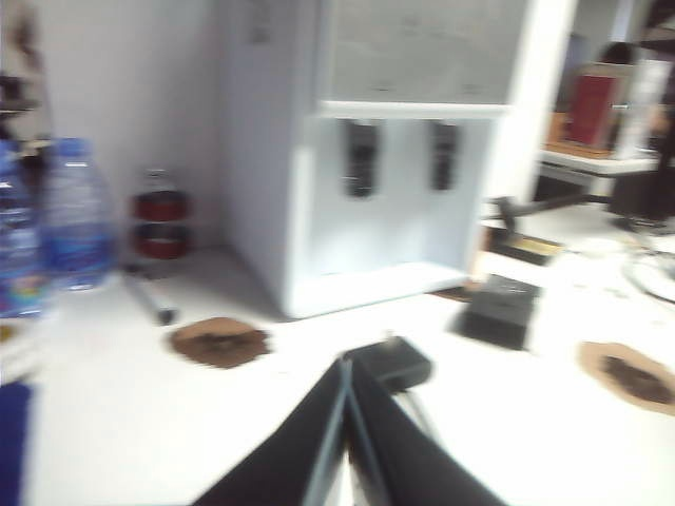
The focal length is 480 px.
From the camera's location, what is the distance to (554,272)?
2.142ft

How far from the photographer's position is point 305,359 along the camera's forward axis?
44.5 centimetres

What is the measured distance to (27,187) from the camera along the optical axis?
522 millimetres

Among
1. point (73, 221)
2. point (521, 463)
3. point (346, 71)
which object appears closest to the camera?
point (521, 463)

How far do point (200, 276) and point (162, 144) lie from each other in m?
0.181

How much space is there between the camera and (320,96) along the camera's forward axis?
0.415 meters

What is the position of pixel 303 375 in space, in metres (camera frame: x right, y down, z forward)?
(-0.039, 0.107, 0.423)

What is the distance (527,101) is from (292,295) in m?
0.627

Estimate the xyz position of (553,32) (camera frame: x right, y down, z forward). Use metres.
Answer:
(0.361, -0.390, 0.843)

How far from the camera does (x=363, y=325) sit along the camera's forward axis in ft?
1.654

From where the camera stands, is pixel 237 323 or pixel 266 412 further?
pixel 237 323

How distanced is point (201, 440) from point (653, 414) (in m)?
0.365

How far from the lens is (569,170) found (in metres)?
1.412

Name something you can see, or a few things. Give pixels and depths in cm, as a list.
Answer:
- box [392, 362]: 41.1 cm
- sponge [505, 310]: 48.7 cm

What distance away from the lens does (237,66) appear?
56.1cm

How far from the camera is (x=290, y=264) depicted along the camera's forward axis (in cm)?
48.9

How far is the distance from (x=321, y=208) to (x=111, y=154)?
29.3cm
